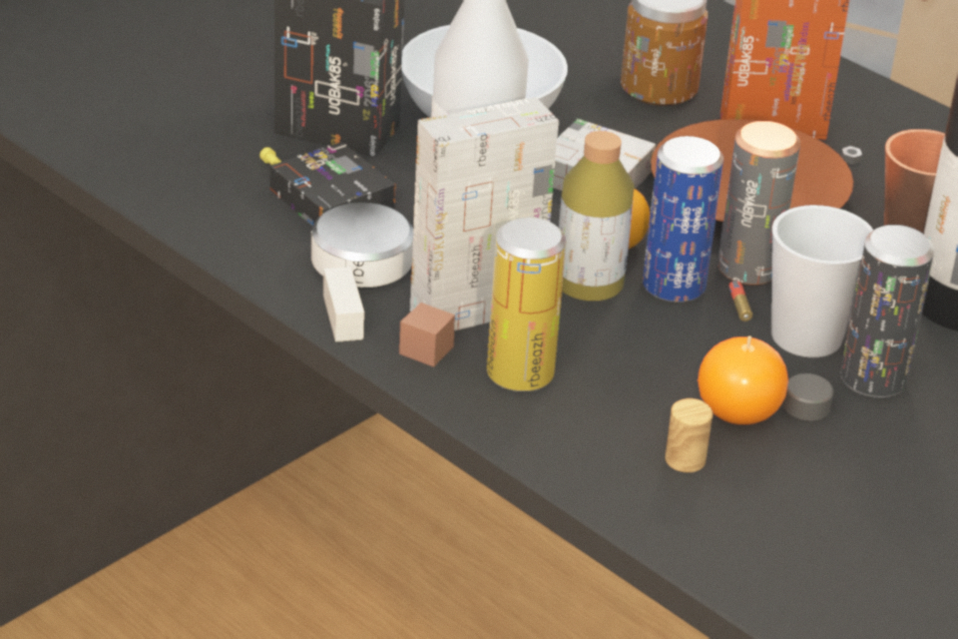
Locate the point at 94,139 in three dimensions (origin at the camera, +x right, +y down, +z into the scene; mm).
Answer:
(-348, -163, 2003)

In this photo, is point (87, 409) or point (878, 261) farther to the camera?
point (87, 409)

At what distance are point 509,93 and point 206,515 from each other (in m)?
1.245

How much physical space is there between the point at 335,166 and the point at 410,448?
1110 millimetres

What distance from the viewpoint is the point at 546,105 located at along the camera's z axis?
2.011 meters

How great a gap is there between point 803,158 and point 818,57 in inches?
3.67

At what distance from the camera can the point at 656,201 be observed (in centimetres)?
179.9

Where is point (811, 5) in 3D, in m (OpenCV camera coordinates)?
(0.299, -0.282, 1.988)

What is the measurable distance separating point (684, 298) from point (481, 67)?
0.859ft

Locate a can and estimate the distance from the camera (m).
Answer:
(886, 311), 1.699 m

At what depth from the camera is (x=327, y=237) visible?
6.013ft

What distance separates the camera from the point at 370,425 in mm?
3040

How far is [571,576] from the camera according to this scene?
281.4 cm

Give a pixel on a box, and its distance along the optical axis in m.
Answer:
[329, 182], 1.917 m

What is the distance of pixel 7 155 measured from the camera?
2.012 metres

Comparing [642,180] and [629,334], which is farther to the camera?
[642,180]

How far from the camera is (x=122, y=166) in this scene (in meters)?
1.969

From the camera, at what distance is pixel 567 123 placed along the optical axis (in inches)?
81.51
